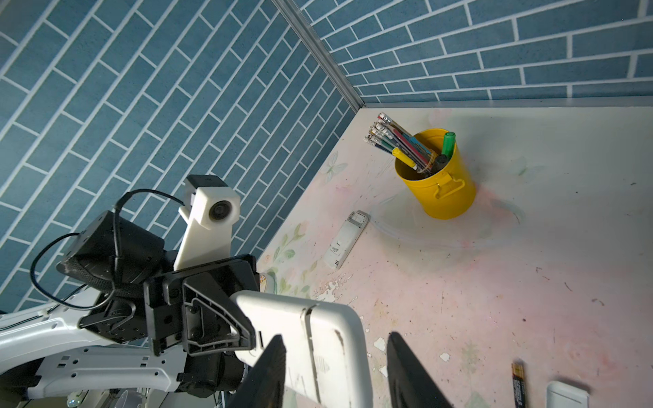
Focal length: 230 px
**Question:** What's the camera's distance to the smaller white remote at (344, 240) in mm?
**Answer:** 522 millimeters

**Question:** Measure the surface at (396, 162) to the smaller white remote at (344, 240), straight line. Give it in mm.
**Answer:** 209 millimeters

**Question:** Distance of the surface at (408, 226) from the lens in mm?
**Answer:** 448 millimeters

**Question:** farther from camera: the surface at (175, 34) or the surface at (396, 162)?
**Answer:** The surface at (175, 34)

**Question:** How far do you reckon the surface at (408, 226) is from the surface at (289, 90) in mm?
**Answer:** 535 millimeters

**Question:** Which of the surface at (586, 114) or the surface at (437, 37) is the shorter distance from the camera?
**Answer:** The surface at (586, 114)

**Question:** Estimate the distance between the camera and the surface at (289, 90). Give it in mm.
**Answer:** 706 millimeters

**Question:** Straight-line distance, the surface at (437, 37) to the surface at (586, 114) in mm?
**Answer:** 271 millimeters

